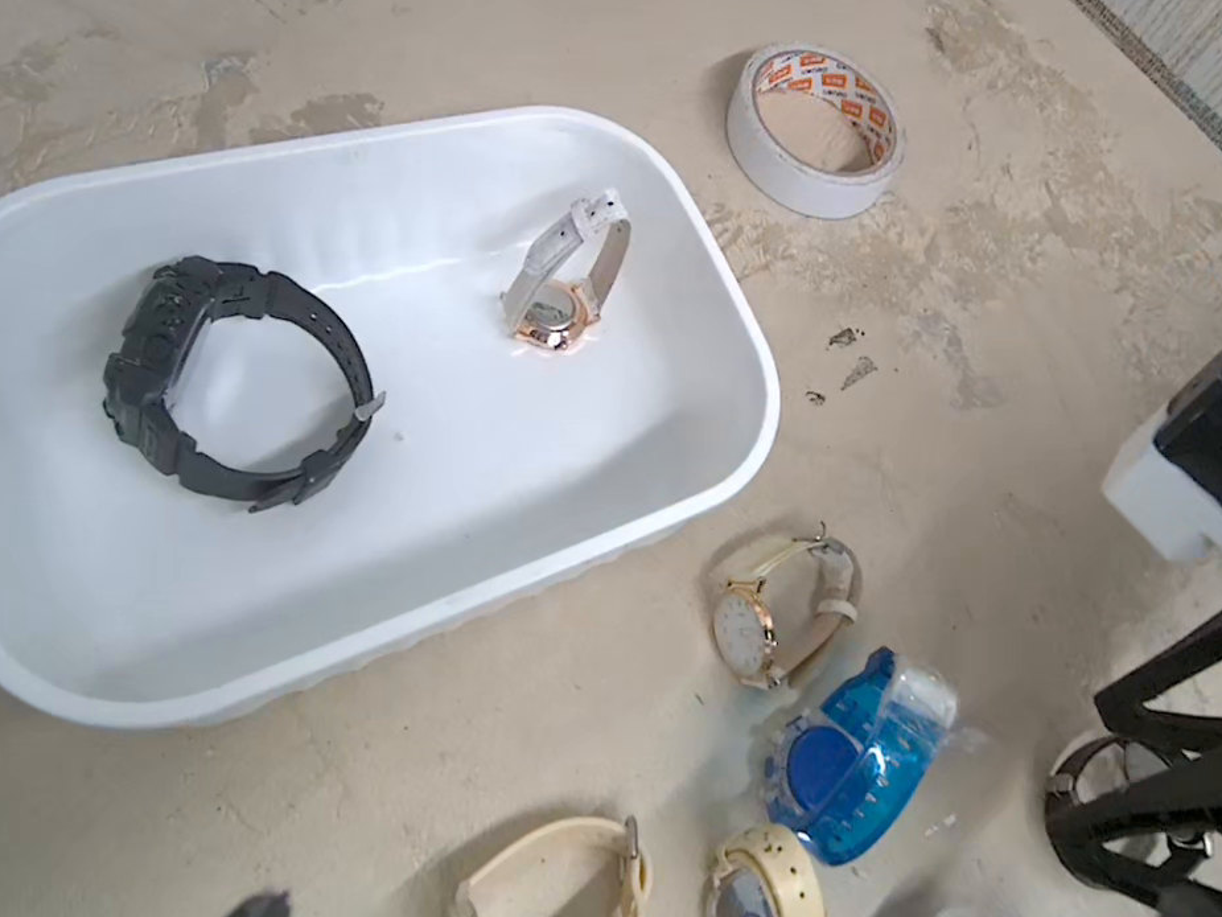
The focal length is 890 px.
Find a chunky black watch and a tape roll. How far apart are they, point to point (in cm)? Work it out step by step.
Chunky black watch: pixel (202, 290), depth ≈ 28.6 cm
Tape roll: pixel (791, 69), depth ≈ 46.4 cm
Gap in the image plane ≈ 24.3 cm
Depth gap = 46.4 - 28.6 = 17.8 cm
Straight-line distance = √(gap in the image plane² + depth gap²) = √(24.3² + 17.8²) = 30.1 cm
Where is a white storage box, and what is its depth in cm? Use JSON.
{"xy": [148, 603], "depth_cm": 28.0}
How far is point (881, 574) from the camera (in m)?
0.37
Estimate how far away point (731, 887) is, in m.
0.29
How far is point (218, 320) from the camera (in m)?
0.32
